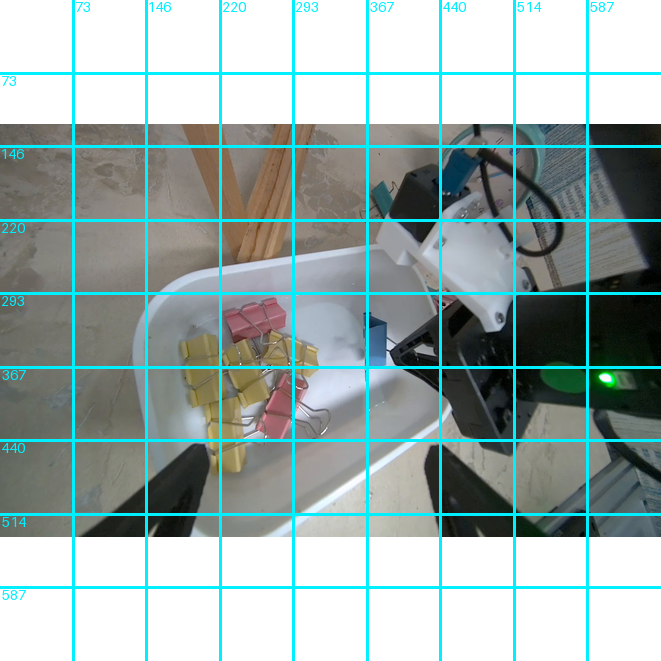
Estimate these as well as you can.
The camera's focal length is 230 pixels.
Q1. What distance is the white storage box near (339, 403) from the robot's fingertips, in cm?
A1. I estimate 14 centimeters.

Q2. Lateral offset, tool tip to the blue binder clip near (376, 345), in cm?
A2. About 6 centimeters right, I think.

